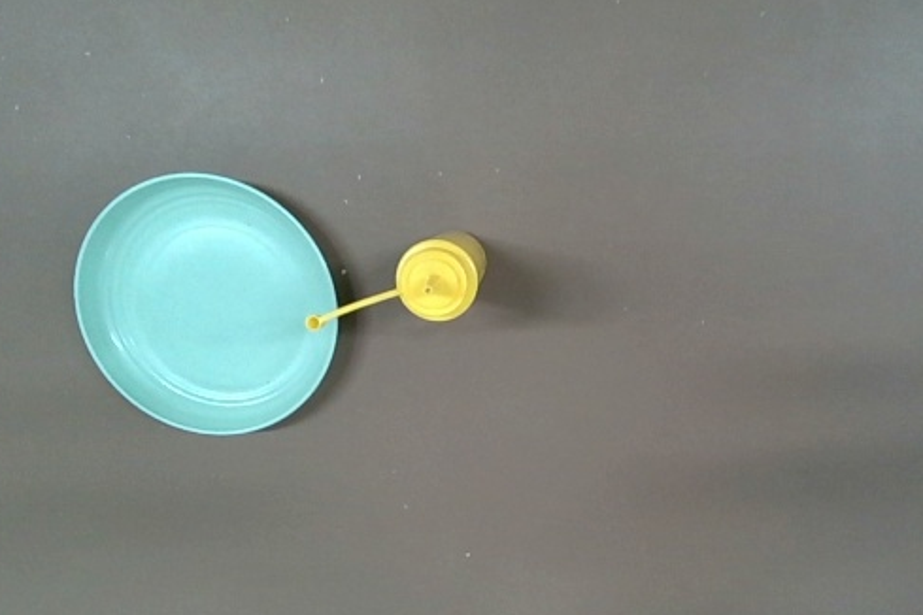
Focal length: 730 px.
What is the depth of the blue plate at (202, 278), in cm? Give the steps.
Real span ≈ 19.8 cm
Edges: (108, 206), (303, 401)
Span in the image = √((303 − 108)² + (401 − 206)²) = 276 px
Distance from the camera = focal length × real span ÷ span in the image = 730 × 19.8 ÷ 276 = 52.4 cm
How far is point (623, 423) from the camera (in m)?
0.59
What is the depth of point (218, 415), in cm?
57.6
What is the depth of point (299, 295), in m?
0.56
